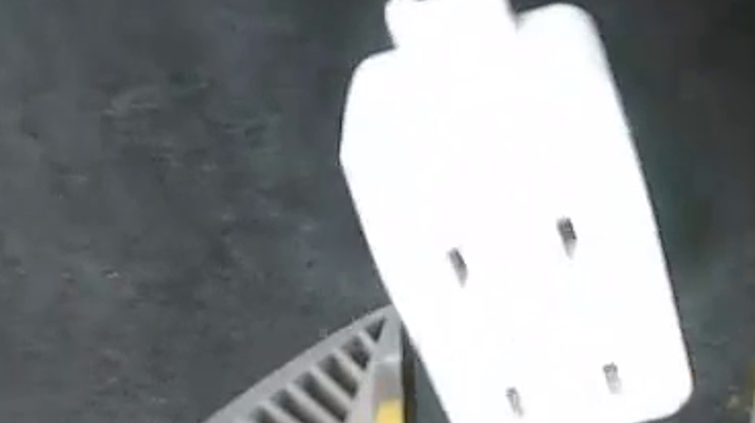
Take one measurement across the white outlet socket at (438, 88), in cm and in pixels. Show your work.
True span ~ 2.7 cm
Endpoints: (344, 117), (601, 40)
Apparent span = sqrt((601 - 344)**2 + (117 - 40)**2) = 268 px
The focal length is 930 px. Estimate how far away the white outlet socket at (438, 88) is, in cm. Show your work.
Depth = focal length * true span / apparent span = 930 * 2.7 / 268 = 9.4 cm
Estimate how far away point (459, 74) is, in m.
0.09
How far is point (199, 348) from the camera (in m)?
0.12
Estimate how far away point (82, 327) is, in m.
0.12
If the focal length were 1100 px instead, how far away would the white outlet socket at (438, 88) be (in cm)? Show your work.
Depth = focal length * true span / apparent span = 1100 * 2.7 / 268 = 11.1 cm
